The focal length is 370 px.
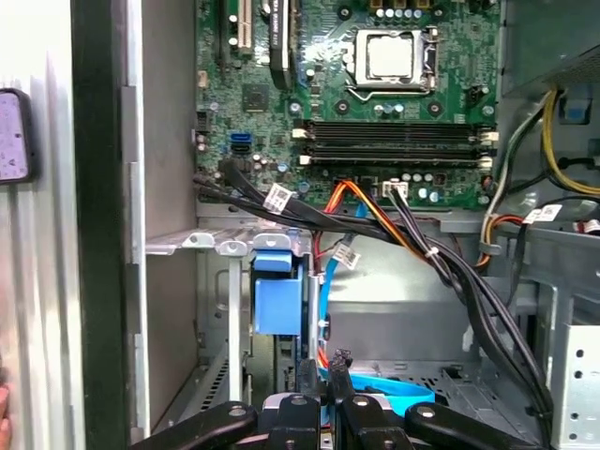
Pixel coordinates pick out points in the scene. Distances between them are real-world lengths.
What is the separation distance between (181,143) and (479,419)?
0.294 m

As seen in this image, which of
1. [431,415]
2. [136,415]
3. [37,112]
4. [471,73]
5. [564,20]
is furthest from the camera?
[37,112]

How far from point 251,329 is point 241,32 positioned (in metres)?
0.230

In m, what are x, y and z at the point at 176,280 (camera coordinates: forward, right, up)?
(0.275, -0.092, -0.038)

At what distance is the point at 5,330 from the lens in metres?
0.344

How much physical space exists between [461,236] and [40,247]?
1.238ft

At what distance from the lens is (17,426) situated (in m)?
0.352

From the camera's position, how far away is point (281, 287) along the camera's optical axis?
17.3 centimetres

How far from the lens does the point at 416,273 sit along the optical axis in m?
0.331

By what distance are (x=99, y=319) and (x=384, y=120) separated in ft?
0.813

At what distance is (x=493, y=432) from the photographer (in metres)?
0.098

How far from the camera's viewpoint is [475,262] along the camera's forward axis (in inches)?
12.59

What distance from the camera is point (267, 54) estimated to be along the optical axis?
300mm

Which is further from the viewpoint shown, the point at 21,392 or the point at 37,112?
the point at 21,392

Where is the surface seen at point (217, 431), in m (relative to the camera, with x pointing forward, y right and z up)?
(0.096, -0.022, -0.053)

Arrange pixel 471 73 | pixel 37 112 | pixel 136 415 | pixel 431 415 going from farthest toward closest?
pixel 37 112
pixel 471 73
pixel 136 415
pixel 431 415

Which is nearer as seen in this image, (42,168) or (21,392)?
(42,168)

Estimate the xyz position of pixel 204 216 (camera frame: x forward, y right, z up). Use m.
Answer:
(0.321, -0.082, 0.011)

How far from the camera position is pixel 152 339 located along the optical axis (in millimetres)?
224

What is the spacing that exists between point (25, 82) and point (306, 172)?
0.259 m

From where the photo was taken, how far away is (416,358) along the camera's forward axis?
1.106ft

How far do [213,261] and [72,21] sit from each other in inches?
8.42

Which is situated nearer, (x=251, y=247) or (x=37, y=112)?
(x=251, y=247)
